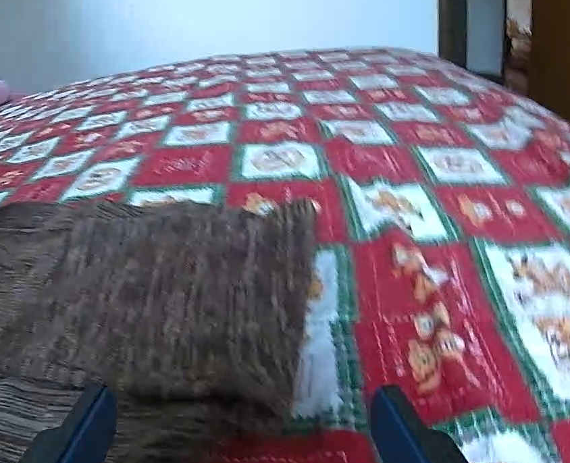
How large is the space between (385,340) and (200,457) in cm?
11.0

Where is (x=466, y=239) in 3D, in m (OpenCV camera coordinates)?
(0.134, 0.003, 0.287)

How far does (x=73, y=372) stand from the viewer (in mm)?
182

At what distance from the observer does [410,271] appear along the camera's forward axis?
0.247m

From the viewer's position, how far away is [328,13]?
6.411 feet

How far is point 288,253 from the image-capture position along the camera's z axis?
0.839 ft

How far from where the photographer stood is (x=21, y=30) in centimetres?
172.1

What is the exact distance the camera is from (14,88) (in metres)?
1.869

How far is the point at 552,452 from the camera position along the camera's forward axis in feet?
0.450

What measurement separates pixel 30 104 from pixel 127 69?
1048 millimetres

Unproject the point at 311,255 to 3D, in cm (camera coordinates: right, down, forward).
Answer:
(1.7, 1.5, 25.9)

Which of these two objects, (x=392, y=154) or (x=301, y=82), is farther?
(x=301, y=82)

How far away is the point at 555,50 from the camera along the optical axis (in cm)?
204.7

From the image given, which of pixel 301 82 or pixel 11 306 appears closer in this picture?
pixel 11 306

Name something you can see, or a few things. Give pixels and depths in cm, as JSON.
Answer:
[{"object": "sweater", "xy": [75, 328], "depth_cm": 20.7}]

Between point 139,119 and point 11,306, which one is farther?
point 139,119

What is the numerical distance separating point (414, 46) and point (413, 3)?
9.78 inches

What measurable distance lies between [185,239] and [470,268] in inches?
7.59
